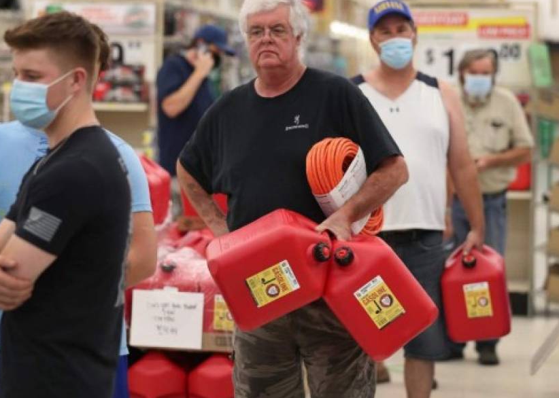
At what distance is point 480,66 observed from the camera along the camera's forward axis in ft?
22.5

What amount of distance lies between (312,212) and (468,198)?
1.43 m

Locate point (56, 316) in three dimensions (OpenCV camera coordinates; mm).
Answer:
(-424, 224, 2388)

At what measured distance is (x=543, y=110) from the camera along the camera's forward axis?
822 cm

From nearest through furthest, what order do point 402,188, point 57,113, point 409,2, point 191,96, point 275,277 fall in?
point 57,113, point 275,277, point 402,188, point 191,96, point 409,2

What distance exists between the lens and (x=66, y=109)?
99.1 inches

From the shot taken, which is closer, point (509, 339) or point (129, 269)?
point (129, 269)

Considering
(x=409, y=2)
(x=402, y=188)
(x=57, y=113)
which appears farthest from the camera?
(x=409, y=2)

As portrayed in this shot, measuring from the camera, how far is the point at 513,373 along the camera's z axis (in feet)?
21.9

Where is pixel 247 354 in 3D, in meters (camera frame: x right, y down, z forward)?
(-0.09, 0.45, 3.61)

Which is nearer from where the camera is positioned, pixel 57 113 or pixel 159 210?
pixel 57 113

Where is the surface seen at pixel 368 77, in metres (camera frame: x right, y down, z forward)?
(0.34, -0.46, 4.75)

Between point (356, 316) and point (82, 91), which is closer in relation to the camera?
point (82, 91)

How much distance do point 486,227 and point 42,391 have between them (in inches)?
191

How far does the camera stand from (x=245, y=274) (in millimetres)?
3291

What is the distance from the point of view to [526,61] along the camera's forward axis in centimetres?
839

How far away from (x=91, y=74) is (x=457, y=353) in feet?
15.7

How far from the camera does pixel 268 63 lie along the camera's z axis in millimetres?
3514

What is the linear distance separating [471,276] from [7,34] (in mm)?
2613

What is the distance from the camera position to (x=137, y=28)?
8.24 m

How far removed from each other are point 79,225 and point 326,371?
52.9 inches

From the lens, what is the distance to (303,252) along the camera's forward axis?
328 cm

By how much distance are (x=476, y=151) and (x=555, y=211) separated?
1.72 m
